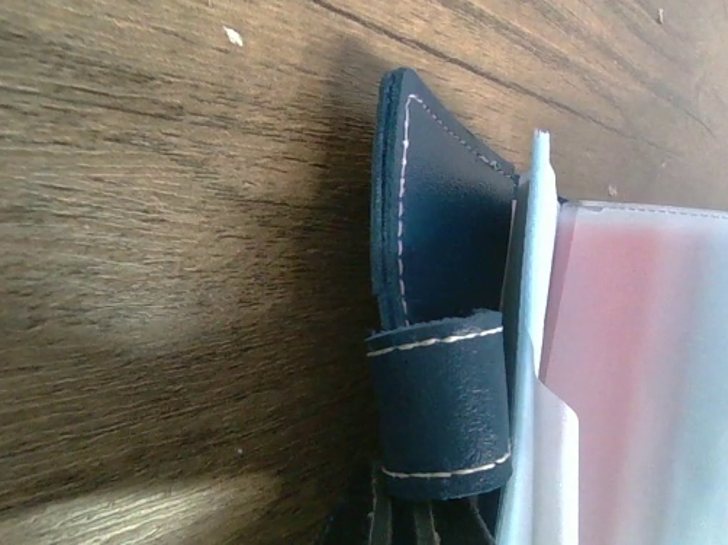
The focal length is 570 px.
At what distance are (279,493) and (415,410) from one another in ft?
0.109

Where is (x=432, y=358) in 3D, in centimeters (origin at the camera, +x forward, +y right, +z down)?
(7.2, 0.9, 1.1)

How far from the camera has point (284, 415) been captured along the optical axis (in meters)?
0.091

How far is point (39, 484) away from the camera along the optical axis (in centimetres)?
6.5

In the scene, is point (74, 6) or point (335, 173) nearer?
point (74, 6)

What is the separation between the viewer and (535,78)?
0.467ft

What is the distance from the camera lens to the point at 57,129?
0.209 feet

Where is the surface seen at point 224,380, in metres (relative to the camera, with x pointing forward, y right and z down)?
(0.082, -0.020, 0.015)

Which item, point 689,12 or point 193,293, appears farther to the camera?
point 689,12

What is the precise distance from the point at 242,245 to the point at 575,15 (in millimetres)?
126

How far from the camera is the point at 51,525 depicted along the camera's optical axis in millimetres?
67

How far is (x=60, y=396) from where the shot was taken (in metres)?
0.066

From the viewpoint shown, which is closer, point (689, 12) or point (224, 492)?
point (224, 492)

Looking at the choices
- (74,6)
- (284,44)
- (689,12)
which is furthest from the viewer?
(689,12)

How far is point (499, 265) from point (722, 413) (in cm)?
5.2

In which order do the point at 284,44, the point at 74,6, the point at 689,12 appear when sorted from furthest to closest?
the point at 689,12
the point at 284,44
the point at 74,6

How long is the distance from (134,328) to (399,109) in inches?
1.88

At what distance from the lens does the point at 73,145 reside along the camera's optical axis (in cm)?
6.5

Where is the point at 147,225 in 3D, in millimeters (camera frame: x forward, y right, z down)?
(72, -27, -6)

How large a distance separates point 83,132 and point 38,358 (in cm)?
2.6

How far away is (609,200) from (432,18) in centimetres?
10.9

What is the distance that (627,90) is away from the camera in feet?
0.631

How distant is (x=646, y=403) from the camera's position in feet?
0.353
